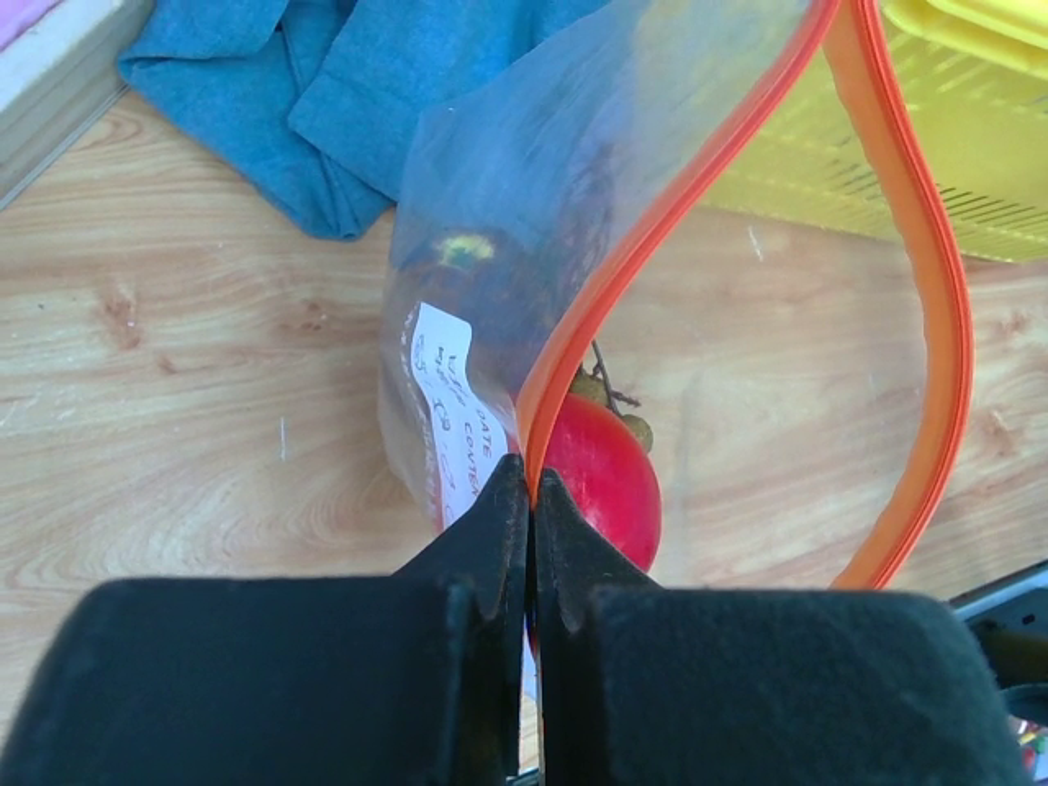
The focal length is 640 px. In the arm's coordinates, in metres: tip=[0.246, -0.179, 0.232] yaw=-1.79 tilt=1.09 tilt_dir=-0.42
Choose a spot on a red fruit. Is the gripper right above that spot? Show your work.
Red fruit: at (609, 483)
Going straight down, the gripper lands at: (392, 496)
Gap right in the picture ≈ 0.043 m
Gap up in the picture ≈ 0.002 m
Picture right, in the arm's axes = (cos(yaw), sin(yaw)) = (cos(-1.79), sin(-1.79)) = (-0.217, -0.976)
Picture up, in the arm's axes = (-sin(yaw), cos(yaw)) = (0.976, -0.217)
Move = gap right × picture right + gap up × picture up = 0.043 × (-0.217, -0.976) + 0.002 × (0.976, -0.217) = (-0.007, -0.042) m
Goal = tip + move = (0.246, -0.179) + (-0.007, -0.042) = (0.239, -0.221) m
Distance to move = √((-0.007)² + (-0.042)²) = 0.043 m
Lined up (within 0.02 m)? 0.043 ≥ 0.02, so no
